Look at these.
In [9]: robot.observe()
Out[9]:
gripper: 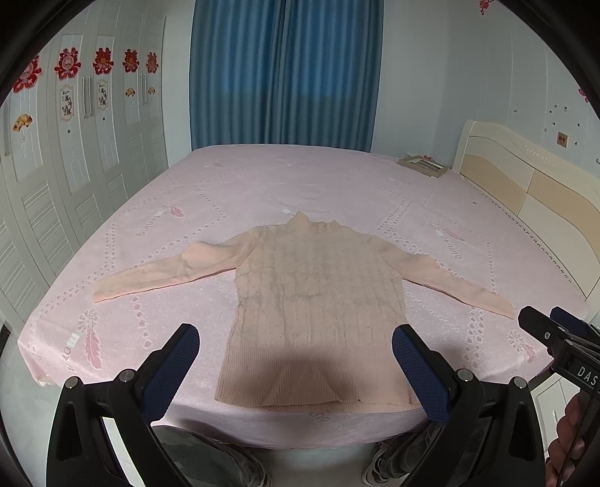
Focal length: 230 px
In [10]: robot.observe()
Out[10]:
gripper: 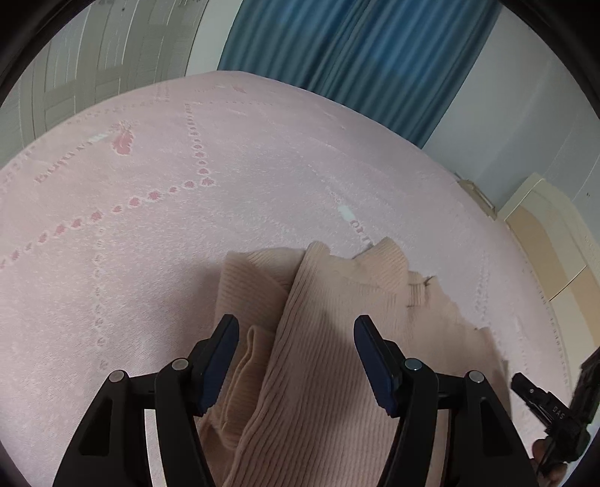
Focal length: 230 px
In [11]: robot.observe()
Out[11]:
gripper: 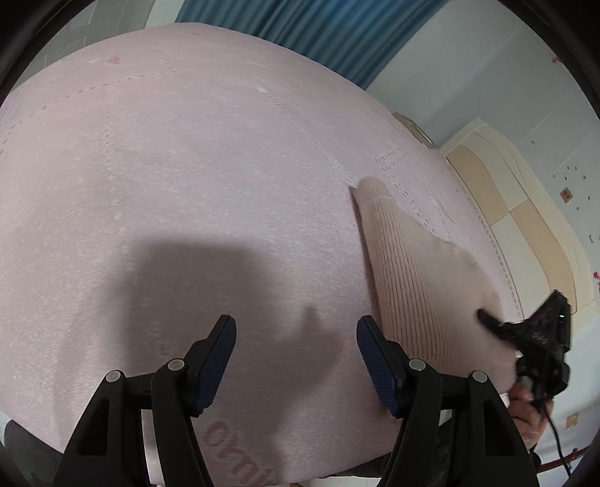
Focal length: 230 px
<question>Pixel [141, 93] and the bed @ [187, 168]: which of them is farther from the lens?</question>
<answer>pixel [141, 93]</answer>
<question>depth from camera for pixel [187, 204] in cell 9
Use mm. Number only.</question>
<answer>761</answer>
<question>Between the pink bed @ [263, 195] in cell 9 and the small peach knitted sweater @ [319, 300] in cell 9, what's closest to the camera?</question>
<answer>small peach knitted sweater</answer>
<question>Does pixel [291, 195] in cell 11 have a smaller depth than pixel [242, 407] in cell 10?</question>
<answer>No</answer>
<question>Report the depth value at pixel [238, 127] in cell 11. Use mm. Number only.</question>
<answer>277</answer>
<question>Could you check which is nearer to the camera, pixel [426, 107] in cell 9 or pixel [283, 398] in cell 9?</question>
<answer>pixel [283, 398] in cell 9</answer>
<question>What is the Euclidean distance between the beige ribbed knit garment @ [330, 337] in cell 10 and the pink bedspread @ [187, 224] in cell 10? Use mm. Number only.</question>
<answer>171</answer>
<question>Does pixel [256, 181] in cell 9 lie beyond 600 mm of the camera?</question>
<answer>Yes</answer>
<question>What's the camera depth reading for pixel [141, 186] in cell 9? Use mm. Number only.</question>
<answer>1755</answer>
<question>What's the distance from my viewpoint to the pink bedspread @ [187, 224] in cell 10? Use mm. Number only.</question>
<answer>214</answer>
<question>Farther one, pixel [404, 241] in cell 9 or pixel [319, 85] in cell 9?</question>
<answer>pixel [319, 85] in cell 9</answer>
